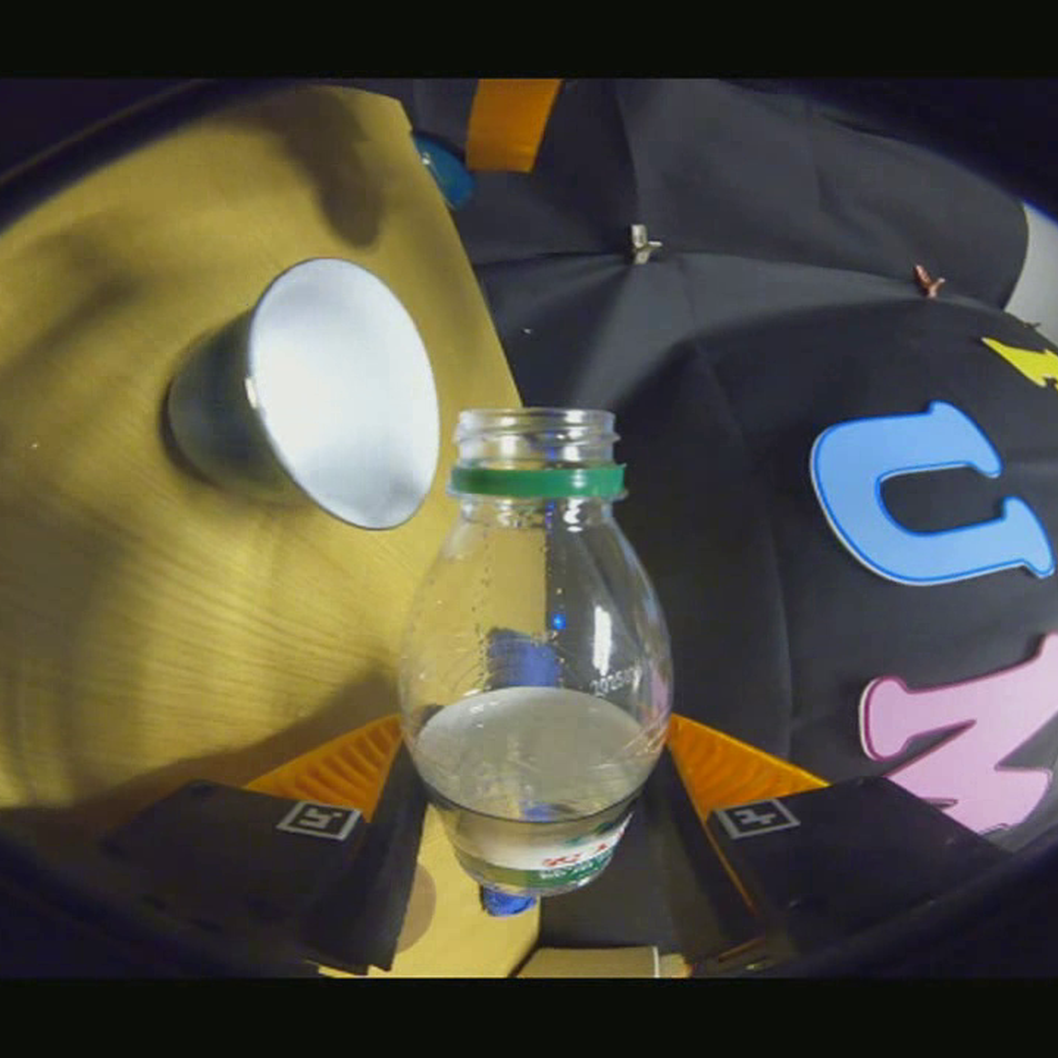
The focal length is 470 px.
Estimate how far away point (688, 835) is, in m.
0.07
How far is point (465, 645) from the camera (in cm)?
9.1
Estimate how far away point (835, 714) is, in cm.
38.1
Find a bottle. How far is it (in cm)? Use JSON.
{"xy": [534, 656], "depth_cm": 8.8}
